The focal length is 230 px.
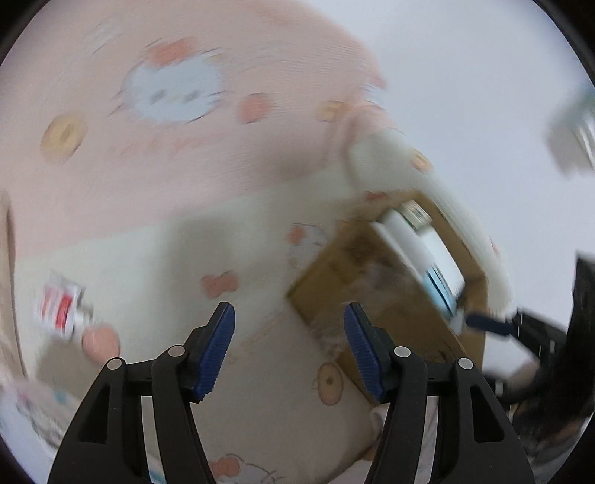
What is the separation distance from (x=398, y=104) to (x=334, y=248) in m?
0.53

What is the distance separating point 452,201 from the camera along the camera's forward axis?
407mm

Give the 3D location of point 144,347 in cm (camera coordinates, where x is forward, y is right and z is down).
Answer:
(21.6, -18.4, 12.0)

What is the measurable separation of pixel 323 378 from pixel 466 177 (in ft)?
1.83

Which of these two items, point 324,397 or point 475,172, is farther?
point 475,172

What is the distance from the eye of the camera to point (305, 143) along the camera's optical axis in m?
0.50

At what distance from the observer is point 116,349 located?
19.4 cm

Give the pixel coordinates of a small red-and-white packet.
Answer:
(60, 309)

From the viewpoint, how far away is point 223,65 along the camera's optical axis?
27.8cm

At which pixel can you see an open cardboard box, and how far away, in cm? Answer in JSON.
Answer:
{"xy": [402, 320], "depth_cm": 21.9}

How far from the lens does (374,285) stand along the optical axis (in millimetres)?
232

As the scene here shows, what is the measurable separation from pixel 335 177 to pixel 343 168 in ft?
0.11

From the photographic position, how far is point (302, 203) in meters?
0.51

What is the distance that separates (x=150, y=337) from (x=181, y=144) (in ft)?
1.01

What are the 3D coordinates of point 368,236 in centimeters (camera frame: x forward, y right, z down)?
(22.4, 7.5, -1.3)

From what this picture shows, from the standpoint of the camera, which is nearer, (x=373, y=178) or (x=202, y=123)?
(x=202, y=123)

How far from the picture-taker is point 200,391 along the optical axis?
62 millimetres

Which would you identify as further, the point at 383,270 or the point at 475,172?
the point at 475,172

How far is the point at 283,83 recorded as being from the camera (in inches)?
14.36
